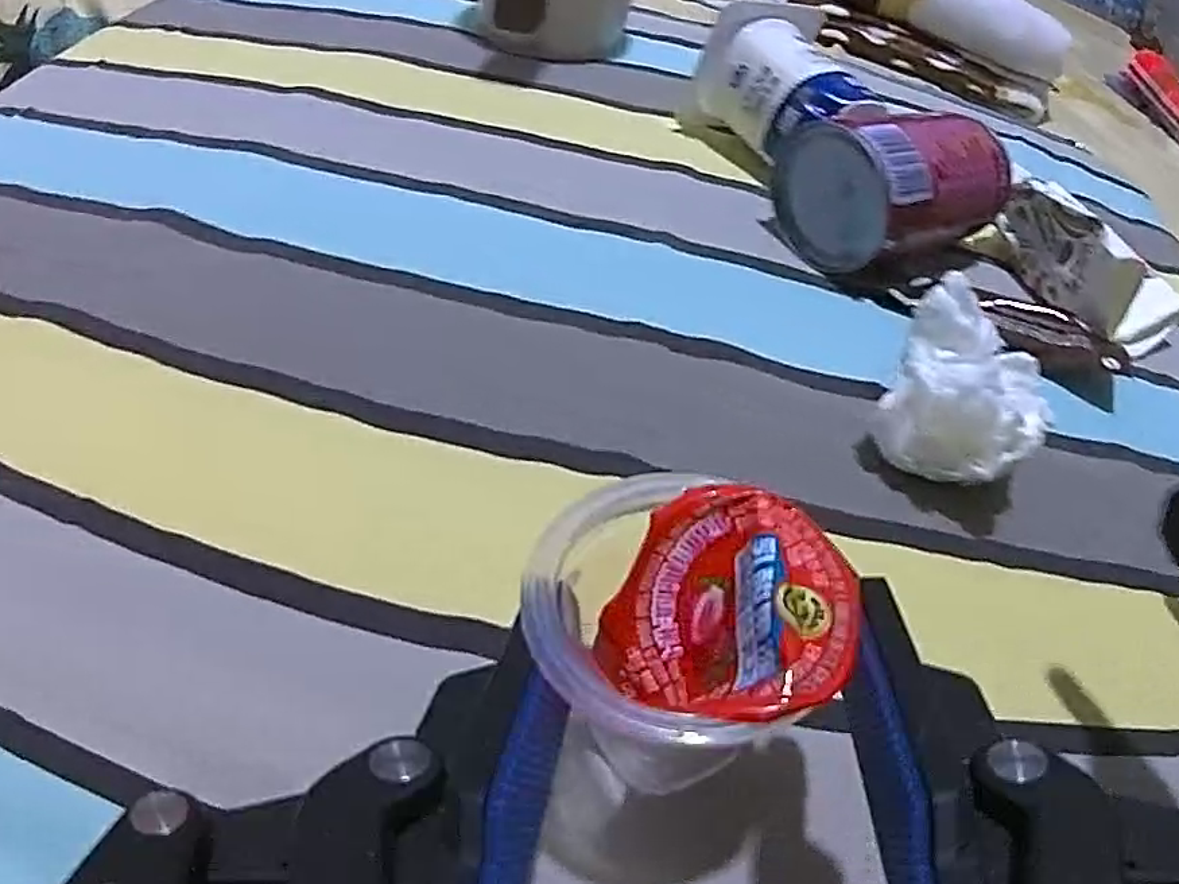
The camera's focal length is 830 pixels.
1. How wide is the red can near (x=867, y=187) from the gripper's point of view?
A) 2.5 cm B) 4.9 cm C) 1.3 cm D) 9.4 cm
B)
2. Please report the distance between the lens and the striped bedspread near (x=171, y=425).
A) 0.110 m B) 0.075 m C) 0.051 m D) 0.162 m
D)
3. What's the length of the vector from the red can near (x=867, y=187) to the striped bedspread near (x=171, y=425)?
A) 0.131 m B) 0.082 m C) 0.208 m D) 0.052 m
C)
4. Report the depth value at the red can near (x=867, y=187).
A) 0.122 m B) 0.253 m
B)
